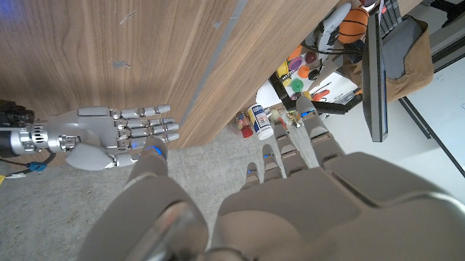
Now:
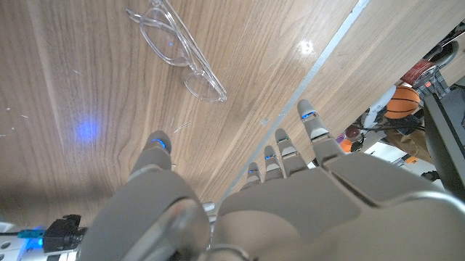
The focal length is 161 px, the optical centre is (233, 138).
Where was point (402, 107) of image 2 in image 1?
[352, 30]
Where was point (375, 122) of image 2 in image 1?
[328, 44]
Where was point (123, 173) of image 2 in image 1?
[74, 71]
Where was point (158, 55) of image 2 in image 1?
out of view
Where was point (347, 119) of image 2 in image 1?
[299, 35]
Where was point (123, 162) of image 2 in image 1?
[71, 56]
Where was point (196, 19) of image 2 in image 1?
out of view
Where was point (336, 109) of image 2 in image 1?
[288, 20]
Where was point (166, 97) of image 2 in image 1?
out of view
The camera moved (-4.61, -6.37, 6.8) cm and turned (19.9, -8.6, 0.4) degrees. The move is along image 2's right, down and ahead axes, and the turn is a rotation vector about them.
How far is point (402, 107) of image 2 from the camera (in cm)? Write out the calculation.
Match in image 1: (352, 30)
Lens distortion: small, but non-square pixels can throw off triangulation
Depth: about 58.1 cm
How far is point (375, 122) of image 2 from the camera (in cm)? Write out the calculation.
Match in image 1: (328, 44)
Lens distortion: small, but non-square pixels can throw off triangulation
Depth: about 60.4 cm
